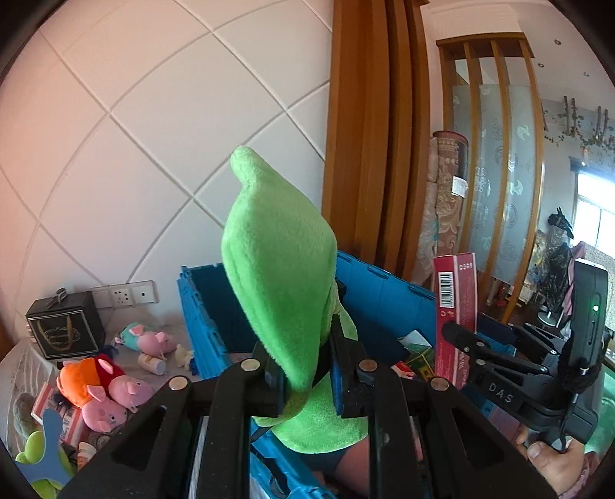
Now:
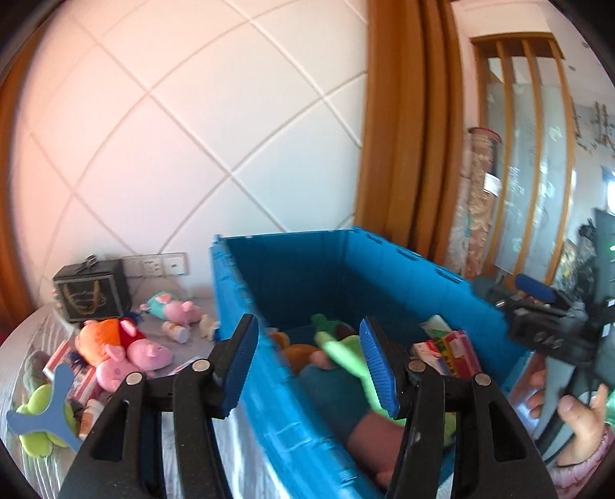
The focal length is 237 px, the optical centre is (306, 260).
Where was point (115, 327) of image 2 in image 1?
[93, 367]
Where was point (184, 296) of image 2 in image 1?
[155, 324]
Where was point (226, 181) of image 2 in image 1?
[189, 204]
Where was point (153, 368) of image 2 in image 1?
[135, 404]
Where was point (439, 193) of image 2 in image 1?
[406, 201]
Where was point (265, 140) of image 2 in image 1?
[226, 159]
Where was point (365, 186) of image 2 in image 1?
[330, 201]
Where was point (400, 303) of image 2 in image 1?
[373, 321]
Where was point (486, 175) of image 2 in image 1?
[453, 178]
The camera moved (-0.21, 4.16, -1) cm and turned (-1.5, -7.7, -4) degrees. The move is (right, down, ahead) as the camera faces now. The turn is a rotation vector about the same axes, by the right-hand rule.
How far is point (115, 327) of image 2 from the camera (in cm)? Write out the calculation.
Same point in image 1: (93, 367)
Lens distortion: too large to triangulate
Depth ≈ 41.7 cm
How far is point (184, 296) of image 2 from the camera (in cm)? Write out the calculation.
Same point in image 1: (155, 324)
Lens distortion: too large to triangulate
Depth ≈ 76.8 cm
